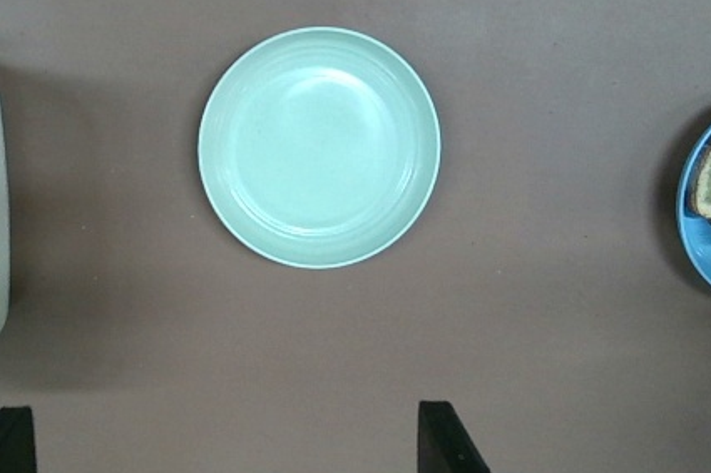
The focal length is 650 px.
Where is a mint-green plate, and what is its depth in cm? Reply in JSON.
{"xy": [320, 132], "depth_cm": 54.5}
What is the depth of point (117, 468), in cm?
58.6
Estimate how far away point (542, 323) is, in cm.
58.7
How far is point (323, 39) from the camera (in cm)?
52.2
